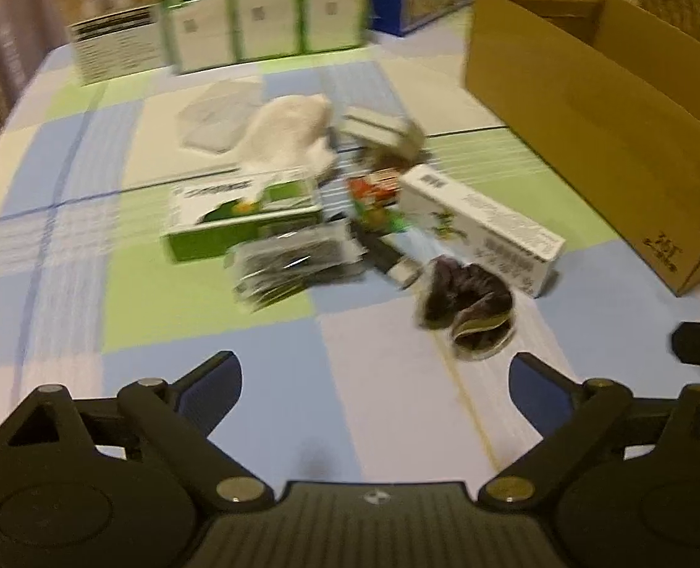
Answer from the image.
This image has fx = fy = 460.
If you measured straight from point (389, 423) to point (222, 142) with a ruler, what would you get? about 11.7 inches
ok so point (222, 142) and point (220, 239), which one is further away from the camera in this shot point (222, 142)
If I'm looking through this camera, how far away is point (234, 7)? about 18.4 inches
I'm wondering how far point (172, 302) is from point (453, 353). about 7.6 inches
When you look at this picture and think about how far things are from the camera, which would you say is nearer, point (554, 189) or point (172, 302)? point (172, 302)
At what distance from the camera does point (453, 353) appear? about 11.1 inches
